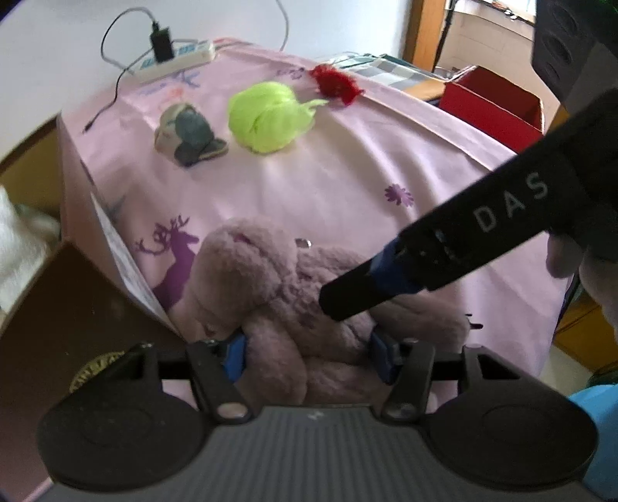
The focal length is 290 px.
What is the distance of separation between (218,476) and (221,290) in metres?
0.09

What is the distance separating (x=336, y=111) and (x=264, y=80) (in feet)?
0.48

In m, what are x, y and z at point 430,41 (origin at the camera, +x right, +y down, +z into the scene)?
(0.580, -1.115, 1.102)

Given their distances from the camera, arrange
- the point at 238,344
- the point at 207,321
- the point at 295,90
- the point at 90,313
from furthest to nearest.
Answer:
the point at 295,90
the point at 90,313
the point at 207,321
the point at 238,344

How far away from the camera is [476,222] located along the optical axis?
0.199 feet

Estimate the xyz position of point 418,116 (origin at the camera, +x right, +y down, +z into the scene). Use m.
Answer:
(0.125, -0.176, 0.315)

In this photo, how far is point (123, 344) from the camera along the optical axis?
0.498 feet

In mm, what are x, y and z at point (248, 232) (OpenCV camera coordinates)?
(-32, -11, 129)

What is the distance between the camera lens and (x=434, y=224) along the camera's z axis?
67 mm

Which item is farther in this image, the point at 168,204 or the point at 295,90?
the point at 295,90

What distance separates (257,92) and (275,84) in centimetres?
2.1

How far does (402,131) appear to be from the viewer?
11.33 inches

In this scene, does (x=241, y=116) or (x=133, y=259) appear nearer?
(x=133, y=259)

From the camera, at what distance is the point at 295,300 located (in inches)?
5.00

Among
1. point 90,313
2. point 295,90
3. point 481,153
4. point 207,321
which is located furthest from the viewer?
point 295,90

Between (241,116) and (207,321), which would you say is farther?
(241,116)

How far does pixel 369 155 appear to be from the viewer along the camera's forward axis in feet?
0.84

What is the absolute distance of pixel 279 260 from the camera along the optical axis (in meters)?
0.13

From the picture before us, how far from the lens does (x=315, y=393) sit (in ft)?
0.38

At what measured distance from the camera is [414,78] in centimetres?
60.0

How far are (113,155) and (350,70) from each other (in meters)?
0.60

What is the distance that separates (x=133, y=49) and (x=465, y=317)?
2.307 ft

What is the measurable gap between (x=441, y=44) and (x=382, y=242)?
1.66 metres
